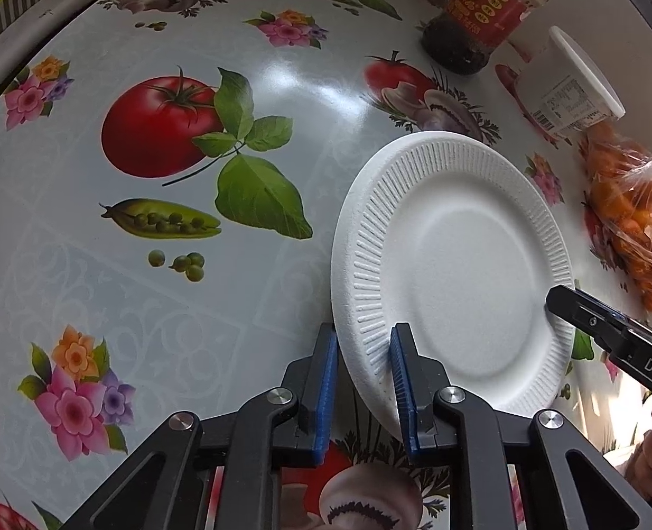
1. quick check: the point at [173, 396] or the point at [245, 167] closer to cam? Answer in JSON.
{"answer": "point at [173, 396]"}
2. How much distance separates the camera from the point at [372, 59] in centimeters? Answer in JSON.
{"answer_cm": 20.4}
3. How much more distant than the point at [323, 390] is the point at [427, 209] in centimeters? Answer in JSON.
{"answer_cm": 7.3}
